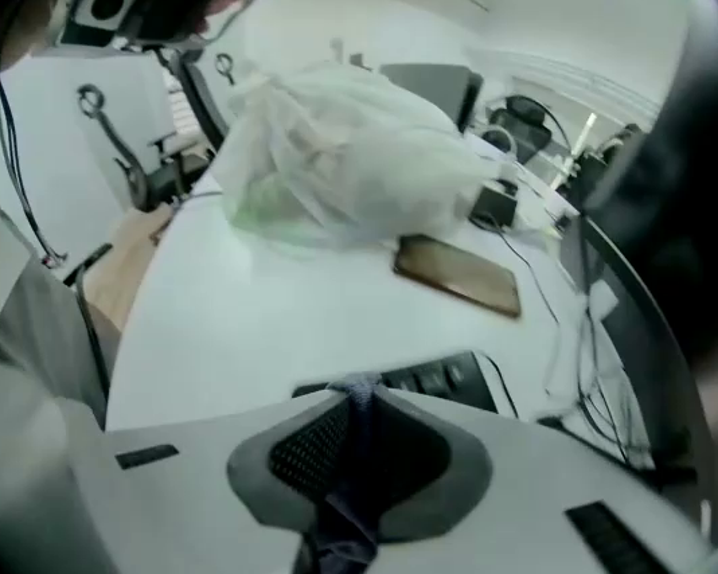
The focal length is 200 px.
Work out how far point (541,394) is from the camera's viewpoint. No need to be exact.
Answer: ~0.14 meters
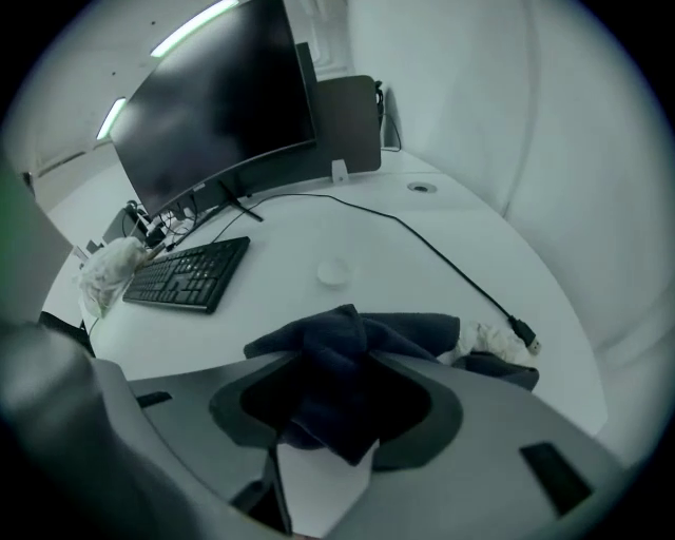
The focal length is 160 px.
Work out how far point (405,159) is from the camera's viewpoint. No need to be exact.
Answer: ~0.48 meters
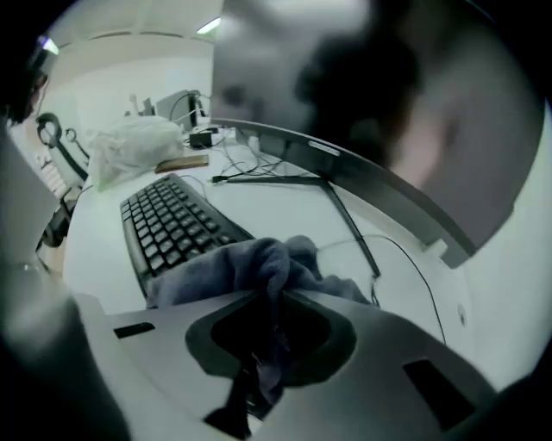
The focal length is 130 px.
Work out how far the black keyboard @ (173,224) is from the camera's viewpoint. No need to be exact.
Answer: ~0.15 meters
